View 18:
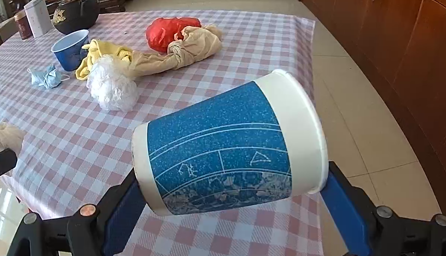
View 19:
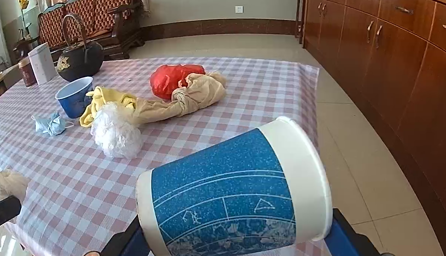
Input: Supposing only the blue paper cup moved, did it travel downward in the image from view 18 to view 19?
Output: Yes
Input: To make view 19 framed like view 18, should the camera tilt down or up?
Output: Down
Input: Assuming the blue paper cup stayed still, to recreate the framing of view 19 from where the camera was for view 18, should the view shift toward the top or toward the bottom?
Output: Toward the top
